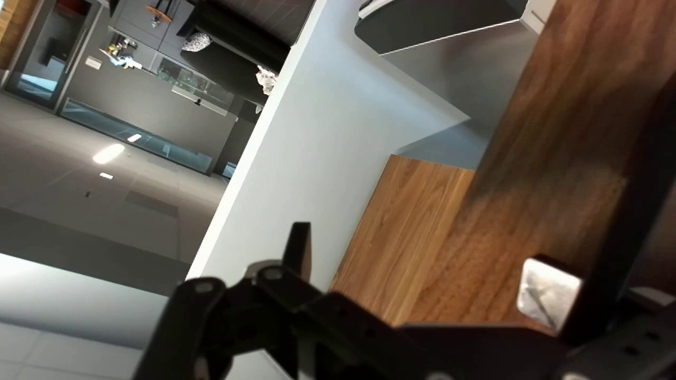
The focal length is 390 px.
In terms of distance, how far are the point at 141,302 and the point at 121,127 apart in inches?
201.67

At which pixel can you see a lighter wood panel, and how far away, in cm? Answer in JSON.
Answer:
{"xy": [406, 226], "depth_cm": 80.5}

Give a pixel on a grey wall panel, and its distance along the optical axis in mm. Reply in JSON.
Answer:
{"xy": [322, 131], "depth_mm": 911}

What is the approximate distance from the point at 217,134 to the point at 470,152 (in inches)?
224.59

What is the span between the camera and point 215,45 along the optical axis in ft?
15.930

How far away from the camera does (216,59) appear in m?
4.880

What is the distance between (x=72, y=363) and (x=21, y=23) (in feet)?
21.567

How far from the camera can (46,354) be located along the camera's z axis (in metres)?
1.534

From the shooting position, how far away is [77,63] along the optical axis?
570.2cm

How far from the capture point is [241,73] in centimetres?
494.9

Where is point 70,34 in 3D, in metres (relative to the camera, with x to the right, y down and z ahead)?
(-4.160, -2.419, 5.961)

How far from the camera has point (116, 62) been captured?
5669 millimetres

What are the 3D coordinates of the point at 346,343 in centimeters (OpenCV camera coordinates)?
(0.1, 3.2, 8.1)

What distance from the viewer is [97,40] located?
5701 millimetres

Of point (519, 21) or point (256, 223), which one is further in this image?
point (256, 223)

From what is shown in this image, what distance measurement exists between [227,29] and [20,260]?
3811 mm

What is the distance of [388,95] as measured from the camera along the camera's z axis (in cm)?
95.6

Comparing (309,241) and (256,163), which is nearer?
(309,241)

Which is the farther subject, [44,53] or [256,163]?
[44,53]
